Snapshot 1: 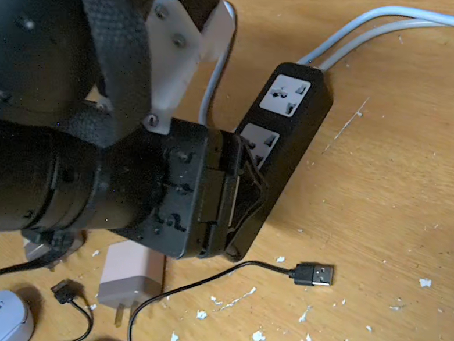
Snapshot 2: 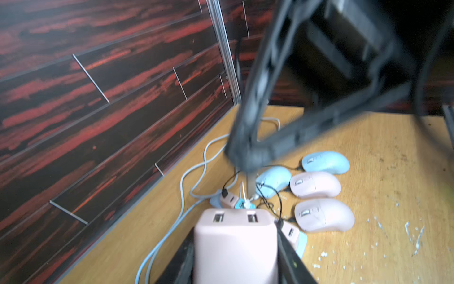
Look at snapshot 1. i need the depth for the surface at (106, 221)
194 millimetres
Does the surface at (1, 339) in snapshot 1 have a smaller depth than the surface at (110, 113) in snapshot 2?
Yes
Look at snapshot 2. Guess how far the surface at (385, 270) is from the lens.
251 millimetres
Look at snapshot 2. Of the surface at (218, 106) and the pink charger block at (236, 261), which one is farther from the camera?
The surface at (218, 106)
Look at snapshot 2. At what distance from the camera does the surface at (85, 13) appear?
353 millimetres
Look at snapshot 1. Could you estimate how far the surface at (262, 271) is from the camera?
286 millimetres
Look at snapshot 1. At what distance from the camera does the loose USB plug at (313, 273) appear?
261 millimetres
